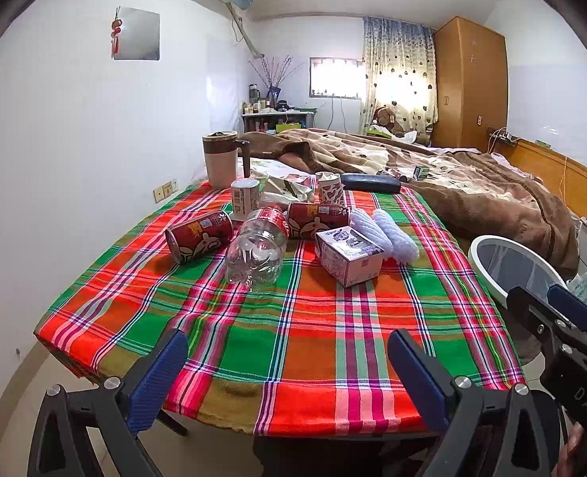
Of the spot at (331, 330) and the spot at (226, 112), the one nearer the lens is the spot at (331, 330).
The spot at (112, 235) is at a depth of 103.4cm.
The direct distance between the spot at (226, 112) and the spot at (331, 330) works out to 230.9cm.
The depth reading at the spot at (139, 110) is 105.2cm.
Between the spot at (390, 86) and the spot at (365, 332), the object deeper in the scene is the spot at (390, 86).
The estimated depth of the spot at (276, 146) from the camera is 104.8cm.
